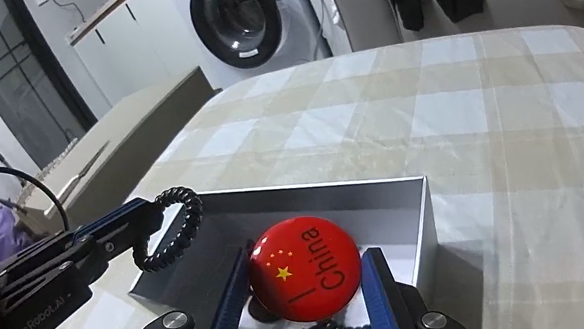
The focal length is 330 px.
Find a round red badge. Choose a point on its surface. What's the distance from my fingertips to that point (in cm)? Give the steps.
Where the fingertips would meet: pixel (309, 261), depth: about 12.9 cm
Round red badge: pixel (303, 266), depth: about 11.2 cm
Ahead = object depth - fingertip depth = 11.2 - 12.9 = -1.7 cm
Right of the fingertips: about -0.2 cm
Down from the fingertips: about -0.3 cm
Straight-line distance = sqrt(ahead^2 + right^2 + down^2) = sqrt((-1.7)^2 + (-0.2)^2 + (-0.3)^2) = 1.7 cm
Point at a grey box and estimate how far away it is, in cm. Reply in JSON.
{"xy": [387, 214], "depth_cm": 20.1}
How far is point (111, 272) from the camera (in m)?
0.330
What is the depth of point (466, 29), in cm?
88.8
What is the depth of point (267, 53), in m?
1.366
